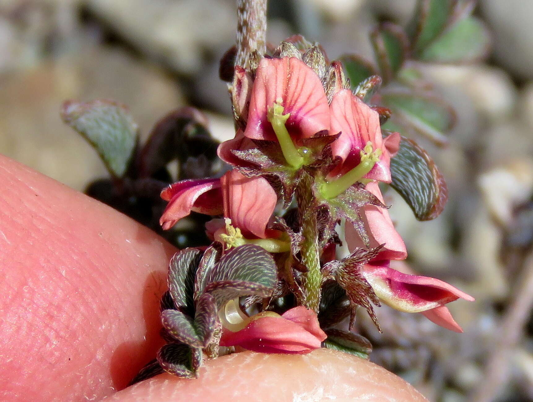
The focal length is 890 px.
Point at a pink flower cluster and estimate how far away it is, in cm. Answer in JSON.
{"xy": [262, 201], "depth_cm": 4.6}
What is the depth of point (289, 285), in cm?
4.6
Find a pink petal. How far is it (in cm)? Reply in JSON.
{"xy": [410, 289], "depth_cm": 4.7}
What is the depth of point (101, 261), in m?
0.053
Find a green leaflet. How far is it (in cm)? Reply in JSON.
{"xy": [418, 180], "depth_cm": 5.2}
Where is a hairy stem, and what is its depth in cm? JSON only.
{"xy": [309, 243], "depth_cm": 4.5}
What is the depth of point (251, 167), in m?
0.045
